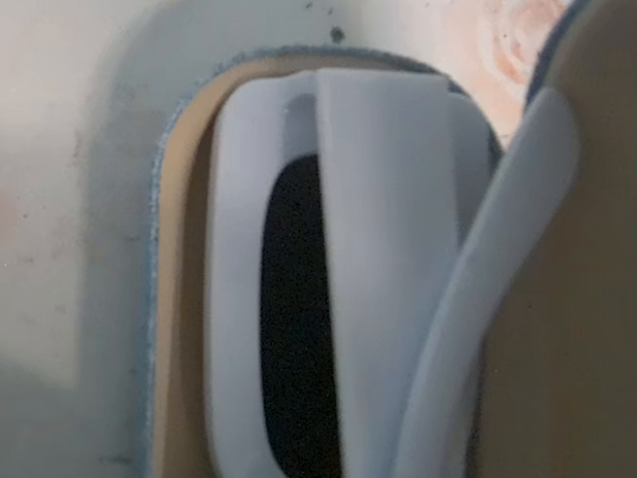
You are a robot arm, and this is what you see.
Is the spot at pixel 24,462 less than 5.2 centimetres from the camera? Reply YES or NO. NO
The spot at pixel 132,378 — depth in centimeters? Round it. approx. 11 centimetres
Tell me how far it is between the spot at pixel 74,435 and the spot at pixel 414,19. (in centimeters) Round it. approx. 10 centimetres
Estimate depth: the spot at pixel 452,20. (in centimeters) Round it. approx. 15 centimetres
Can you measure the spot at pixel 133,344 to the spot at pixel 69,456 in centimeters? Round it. approx. 2 centimetres
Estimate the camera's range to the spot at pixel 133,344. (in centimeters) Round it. approx. 11 centimetres
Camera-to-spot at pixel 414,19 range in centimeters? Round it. approx. 14 centimetres
